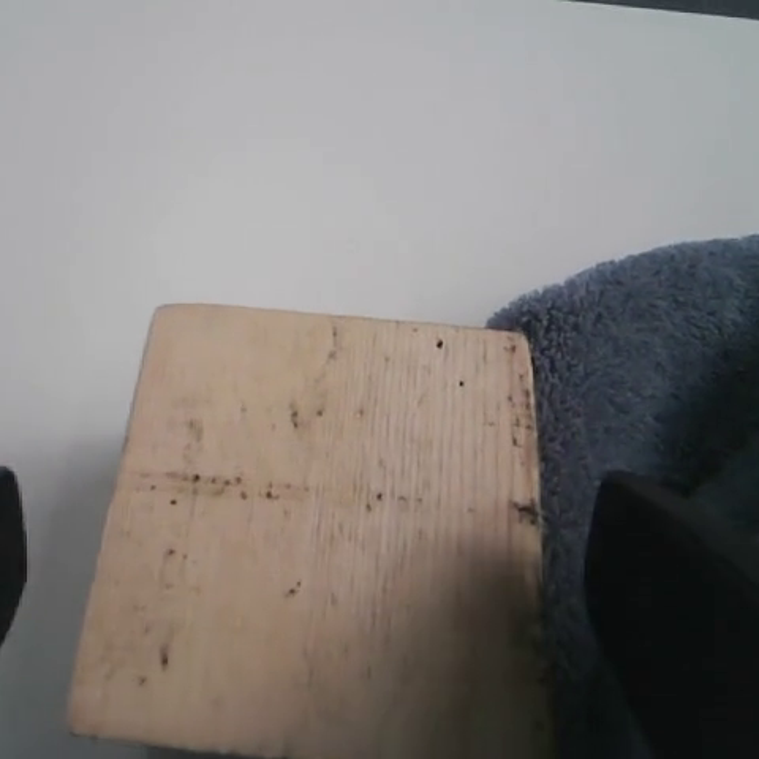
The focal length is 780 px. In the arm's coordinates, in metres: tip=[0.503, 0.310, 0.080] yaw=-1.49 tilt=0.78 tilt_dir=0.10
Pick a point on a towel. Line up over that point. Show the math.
Towel: at (677, 362)
Going straight down, the gripper lands at: (306, 567)
Gap right in the image ~ 0.083 m
Gap up in the image ~ 0.051 m
Image right, in the arm's axes = (cos(yaw), sin(yaw)) = (cos(-1.49), sin(-1.49)) = (0.081, -0.997)
Image up, in the arm's axes = (-sin(yaw), cos(yaw)) = (0.997, 0.081)
Move = gap right * image right + gap up * image up = 0.083 * (0.081, -0.997) + 0.051 * (0.997, 0.081) = (0.058, -0.079) m
Goal = tip + move = (0.503, 0.310) + (0.058, -0.079) = (0.561, 0.231) m
Distance to move = sqrt(0.058**2 + (-0.079)**2) = 0.098 m
Lined up before moving (within 0.02 m)? 0.098 >= 0.02, so no
